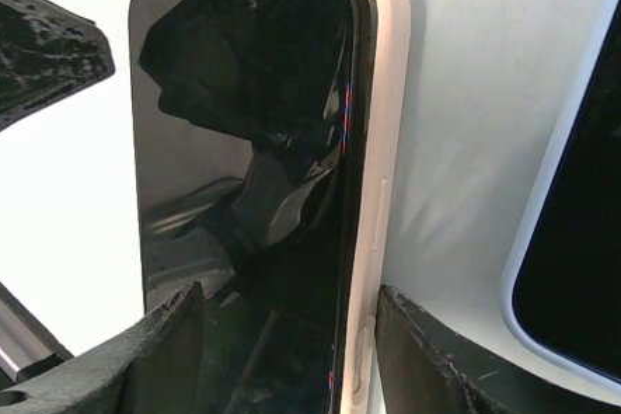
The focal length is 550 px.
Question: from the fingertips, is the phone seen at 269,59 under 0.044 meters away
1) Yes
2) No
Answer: 2)

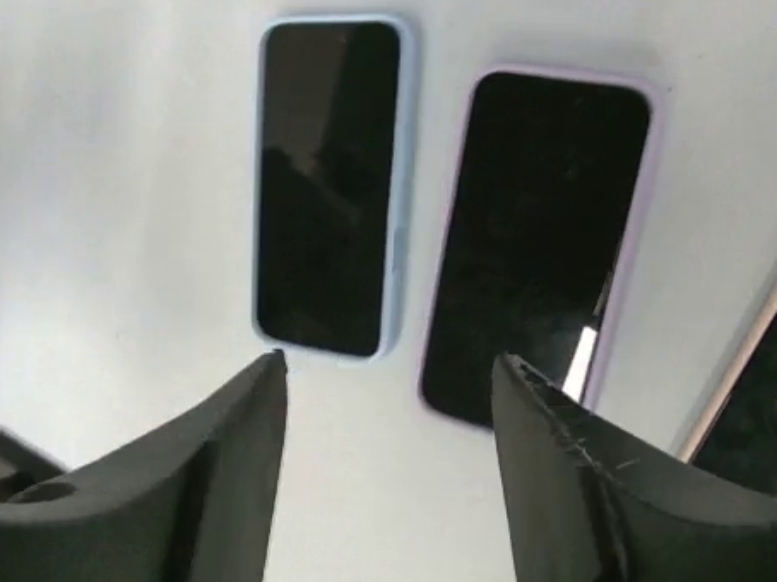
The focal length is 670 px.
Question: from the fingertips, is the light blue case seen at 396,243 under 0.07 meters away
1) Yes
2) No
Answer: 2)

